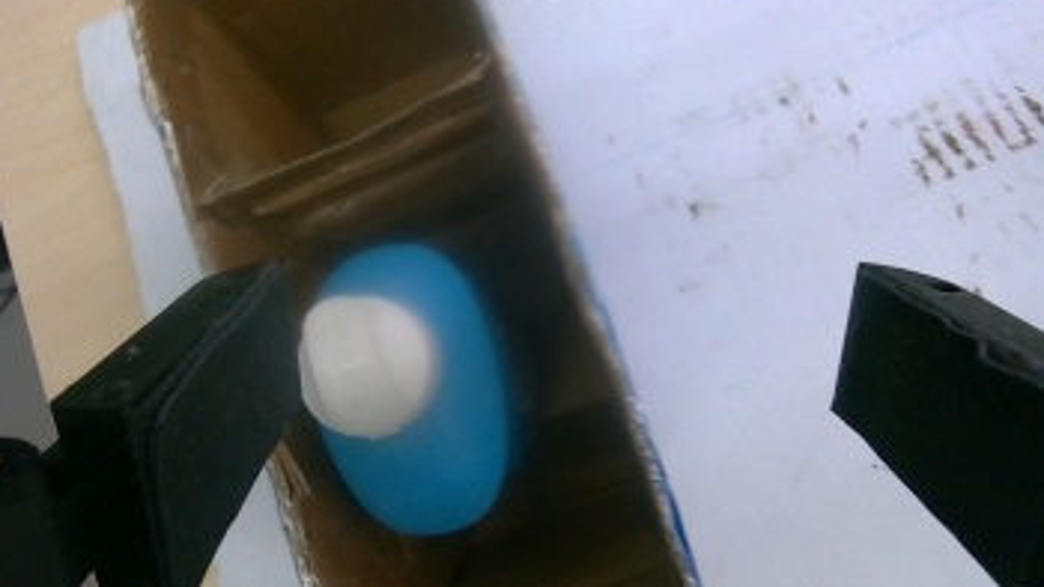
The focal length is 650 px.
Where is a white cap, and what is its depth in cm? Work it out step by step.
Position in the image: (368, 344)
Opposite edges: (369, 299), (369, 436)
Size in pixels = 436 - 299 = 137 px
Physical size ≈ 3.2 cm
Depth = focal length * physical size / size in pixels = 650 * 3.2 / 137 = 15.2 cm
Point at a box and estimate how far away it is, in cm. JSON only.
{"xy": [335, 102], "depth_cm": 35.9}
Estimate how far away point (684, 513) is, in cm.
31.8
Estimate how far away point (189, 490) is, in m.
0.068
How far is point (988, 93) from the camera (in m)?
0.334
